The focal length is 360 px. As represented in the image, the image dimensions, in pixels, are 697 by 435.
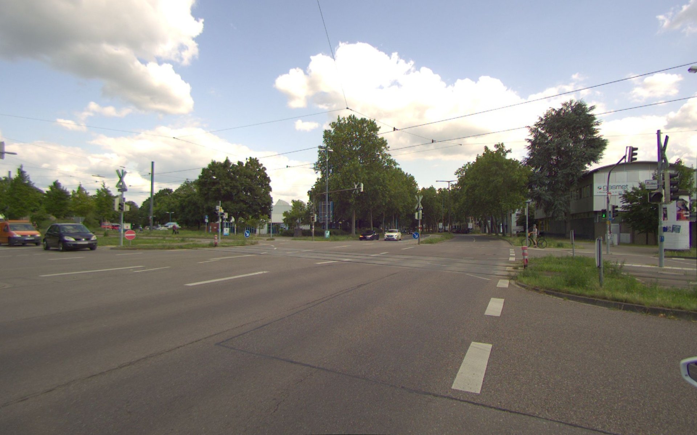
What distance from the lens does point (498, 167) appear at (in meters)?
49.3

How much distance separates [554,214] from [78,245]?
5016cm

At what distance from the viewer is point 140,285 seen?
8.11m

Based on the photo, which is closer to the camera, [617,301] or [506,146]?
[617,301]

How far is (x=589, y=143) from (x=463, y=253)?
131ft

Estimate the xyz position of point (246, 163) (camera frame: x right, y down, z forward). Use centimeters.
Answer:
(-1778, -930, 6066)

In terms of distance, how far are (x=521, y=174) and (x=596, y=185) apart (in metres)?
9.90

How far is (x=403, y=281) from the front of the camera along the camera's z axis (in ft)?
29.1

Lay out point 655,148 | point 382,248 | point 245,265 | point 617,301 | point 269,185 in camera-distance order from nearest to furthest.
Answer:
point 617,301, point 245,265, point 655,148, point 382,248, point 269,185

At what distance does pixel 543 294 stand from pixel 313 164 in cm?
5302

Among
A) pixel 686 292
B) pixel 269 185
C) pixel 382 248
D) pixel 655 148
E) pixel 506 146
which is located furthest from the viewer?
pixel 269 185

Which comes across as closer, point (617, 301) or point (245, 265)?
point (617, 301)

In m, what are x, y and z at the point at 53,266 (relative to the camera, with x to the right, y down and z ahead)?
(-9.65, 1.44, 11.61)

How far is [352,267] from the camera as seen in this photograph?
37.9 ft

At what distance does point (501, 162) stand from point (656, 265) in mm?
34210

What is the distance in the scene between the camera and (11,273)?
976cm

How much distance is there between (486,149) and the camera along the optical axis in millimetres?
48233

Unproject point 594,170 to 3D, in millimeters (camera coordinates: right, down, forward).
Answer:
(31169, -6165, 45773)

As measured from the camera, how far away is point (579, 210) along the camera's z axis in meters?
51.6

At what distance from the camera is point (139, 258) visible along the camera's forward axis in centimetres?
1445

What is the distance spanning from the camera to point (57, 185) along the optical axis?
4925 centimetres

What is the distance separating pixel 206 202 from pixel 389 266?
4995cm
